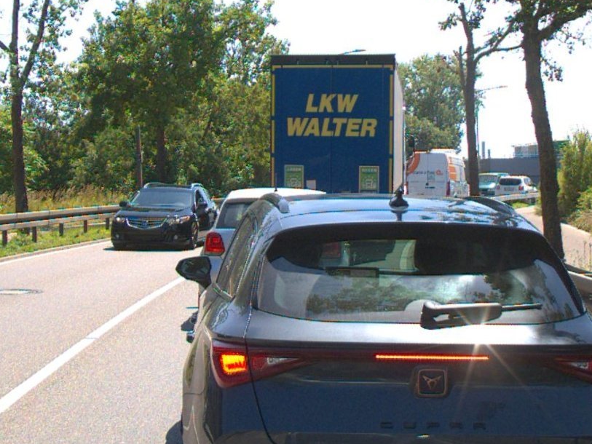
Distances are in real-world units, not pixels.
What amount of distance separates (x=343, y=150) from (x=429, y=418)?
20344mm

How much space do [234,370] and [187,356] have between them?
21.5ft

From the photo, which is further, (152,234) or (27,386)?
(152,234)

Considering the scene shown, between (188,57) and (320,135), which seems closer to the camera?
(320,135)

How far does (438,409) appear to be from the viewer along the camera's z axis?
12.9ft

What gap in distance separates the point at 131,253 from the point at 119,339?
12896 millimetres

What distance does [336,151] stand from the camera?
24196 millimetres

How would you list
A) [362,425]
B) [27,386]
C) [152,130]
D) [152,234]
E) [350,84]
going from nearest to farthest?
[362,425], [27,386], [350,84], [152,234], [152,130]

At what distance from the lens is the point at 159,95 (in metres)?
39.0

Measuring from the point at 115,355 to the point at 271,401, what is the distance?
6754 millimetres

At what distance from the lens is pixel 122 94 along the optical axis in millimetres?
40279

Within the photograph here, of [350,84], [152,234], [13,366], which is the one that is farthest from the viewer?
[152,234]

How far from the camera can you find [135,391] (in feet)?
28.3

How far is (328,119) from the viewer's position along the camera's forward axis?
24.2 metres

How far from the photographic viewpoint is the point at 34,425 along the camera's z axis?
7364 millimetres

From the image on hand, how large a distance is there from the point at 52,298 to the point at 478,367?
1191 cm

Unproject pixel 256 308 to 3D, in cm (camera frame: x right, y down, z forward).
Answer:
(-14, 30, 431)

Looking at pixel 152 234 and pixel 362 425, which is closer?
pixel 362 425

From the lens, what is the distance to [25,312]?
13259 millimetres

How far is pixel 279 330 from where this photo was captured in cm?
396

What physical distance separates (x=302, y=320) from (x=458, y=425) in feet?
2.01

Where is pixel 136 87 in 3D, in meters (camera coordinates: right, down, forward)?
(-5.30, -4.26, 38.73)

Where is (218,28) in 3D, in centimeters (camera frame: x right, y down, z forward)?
(-269, -639, 4052)
